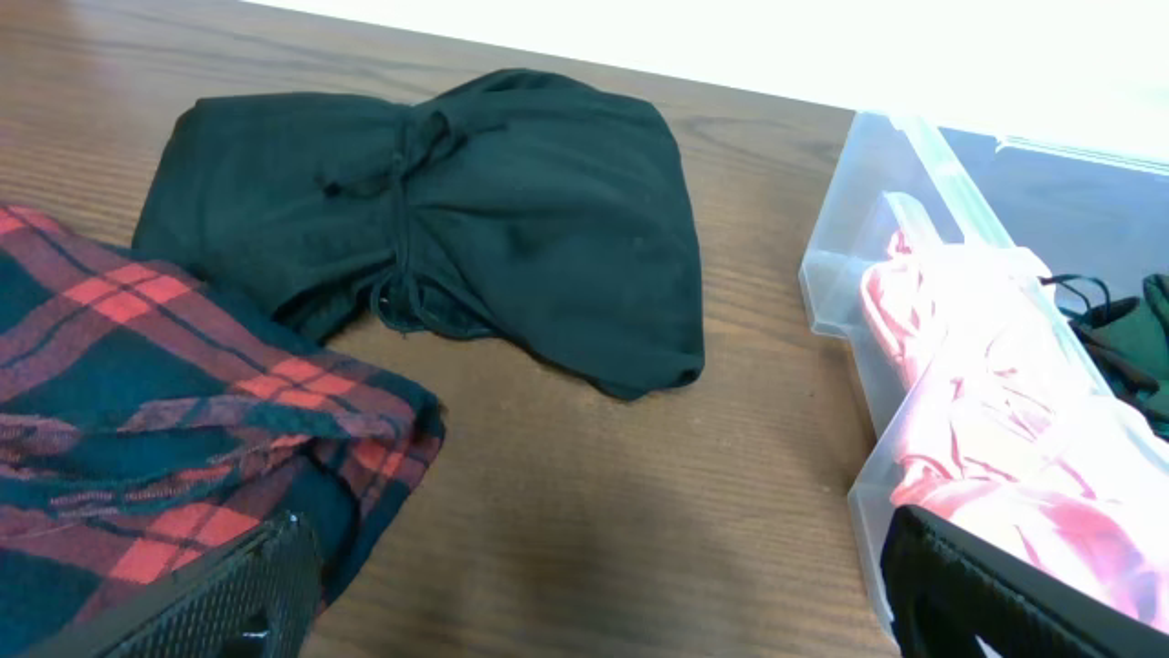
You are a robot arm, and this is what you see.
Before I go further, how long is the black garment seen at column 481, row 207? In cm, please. 30.4 centimetres.
